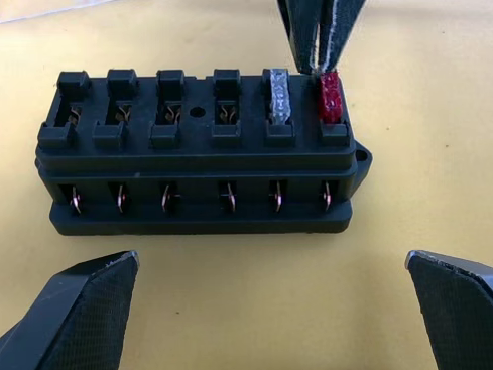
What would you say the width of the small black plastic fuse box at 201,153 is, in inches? 2.0
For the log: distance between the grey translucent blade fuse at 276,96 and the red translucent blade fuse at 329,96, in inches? 0.6
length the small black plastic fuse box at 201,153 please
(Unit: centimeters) 10.3
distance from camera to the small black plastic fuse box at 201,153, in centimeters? 11.4
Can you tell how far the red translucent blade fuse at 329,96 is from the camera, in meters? 0.117
